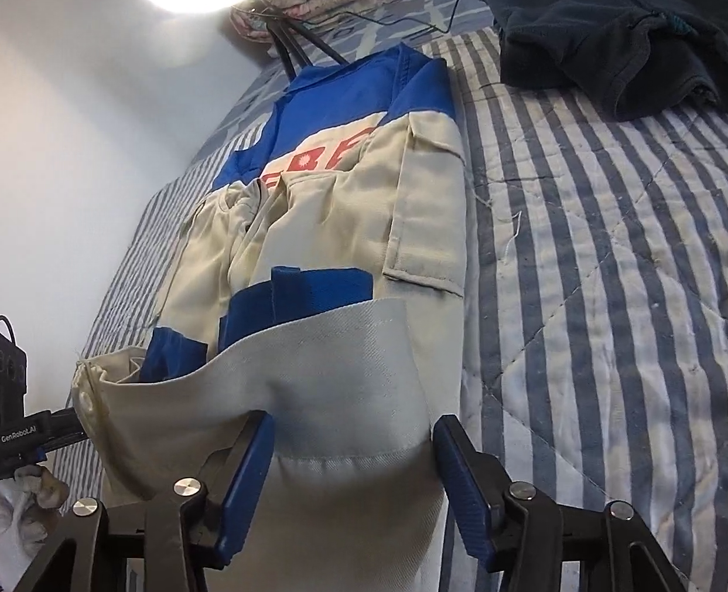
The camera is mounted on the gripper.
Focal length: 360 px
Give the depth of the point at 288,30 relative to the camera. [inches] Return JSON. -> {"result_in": 17.9}
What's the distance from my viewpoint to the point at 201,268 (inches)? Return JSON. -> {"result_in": 11.8}
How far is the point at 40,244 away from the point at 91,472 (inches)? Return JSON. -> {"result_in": 16.7}
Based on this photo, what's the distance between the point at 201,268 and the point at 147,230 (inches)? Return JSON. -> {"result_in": 14.3}
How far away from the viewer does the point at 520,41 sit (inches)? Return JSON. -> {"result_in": 8.4}
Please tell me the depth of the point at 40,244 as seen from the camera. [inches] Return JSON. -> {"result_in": 17.0}
